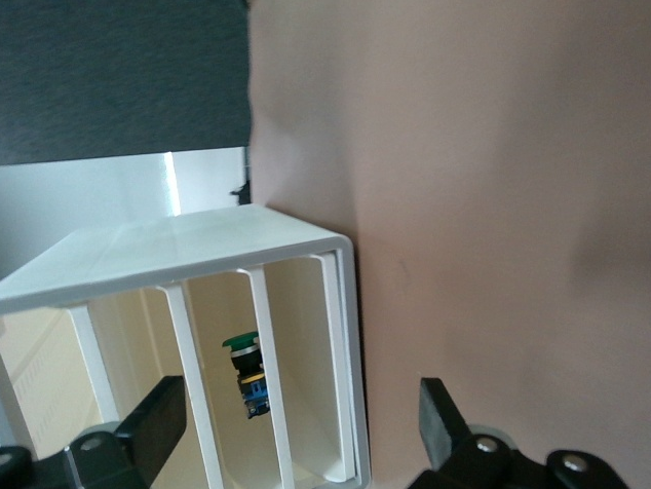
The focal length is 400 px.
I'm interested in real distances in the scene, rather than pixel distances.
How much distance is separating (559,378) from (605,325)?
0.125ft

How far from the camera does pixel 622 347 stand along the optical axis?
150 mm

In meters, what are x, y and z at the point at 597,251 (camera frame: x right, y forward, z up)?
(0.107, 0.154, -0.003)

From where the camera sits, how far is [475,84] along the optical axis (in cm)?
20.1

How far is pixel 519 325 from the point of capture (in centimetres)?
19.7

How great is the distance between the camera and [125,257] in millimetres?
354

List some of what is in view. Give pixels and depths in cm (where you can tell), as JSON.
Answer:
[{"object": "drawer", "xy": [264, 428]}, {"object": "green-capped button", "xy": [245, 370], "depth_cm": 39.5}]

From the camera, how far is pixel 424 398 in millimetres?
142

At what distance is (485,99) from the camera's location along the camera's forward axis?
0.196 m

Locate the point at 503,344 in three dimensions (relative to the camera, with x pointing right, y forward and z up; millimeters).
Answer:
(94, 209, -53)

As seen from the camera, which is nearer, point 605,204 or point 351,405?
point 605,204

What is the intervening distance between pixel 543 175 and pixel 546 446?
5.16 inches

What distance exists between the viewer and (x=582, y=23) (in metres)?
0.147

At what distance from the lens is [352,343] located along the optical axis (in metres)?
0.382

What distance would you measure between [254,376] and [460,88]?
0.309m

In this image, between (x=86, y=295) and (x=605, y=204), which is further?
(x=86, y=295)

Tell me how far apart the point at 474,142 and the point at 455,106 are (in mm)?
25

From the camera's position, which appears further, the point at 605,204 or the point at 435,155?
the point at 435,155
